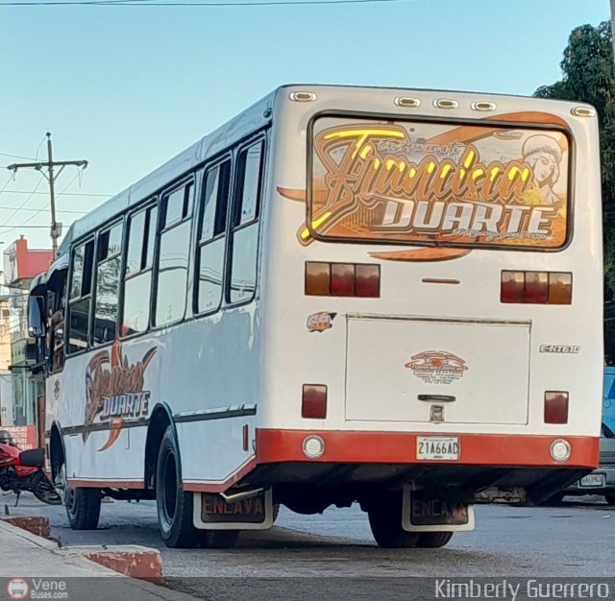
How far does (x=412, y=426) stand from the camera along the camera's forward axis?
10039 mm

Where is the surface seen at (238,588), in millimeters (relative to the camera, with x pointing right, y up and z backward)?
(-443, -1863, -9156)

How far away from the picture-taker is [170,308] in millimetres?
12188

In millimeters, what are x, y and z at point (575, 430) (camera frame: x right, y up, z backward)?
(1951, -949, -10344)

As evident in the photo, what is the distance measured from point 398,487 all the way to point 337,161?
8.32 ft

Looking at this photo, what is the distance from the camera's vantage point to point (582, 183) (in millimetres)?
10484

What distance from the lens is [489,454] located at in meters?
10.2

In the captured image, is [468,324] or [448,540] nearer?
[468,324]

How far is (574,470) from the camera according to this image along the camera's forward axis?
34.2 feet

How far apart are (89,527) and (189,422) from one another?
14.8 feet

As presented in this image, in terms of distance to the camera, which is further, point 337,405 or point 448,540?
point 448,540

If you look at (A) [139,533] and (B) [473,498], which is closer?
(B) [473,498]

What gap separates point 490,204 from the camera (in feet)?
33.9

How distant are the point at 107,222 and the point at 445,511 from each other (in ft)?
15.5

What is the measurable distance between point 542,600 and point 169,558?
3478mm

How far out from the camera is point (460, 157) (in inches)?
405

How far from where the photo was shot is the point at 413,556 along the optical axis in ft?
38.3

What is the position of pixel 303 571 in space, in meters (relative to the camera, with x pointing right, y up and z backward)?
(-0.03, -1.95, -10.18)

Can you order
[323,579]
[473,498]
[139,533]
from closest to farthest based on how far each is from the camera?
[323,579], [473,498], [139,533]

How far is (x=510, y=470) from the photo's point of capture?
10.5 meters

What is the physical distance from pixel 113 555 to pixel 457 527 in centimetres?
396

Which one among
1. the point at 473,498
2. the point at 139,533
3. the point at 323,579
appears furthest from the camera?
the point at 139,533

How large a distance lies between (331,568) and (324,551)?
1.76m
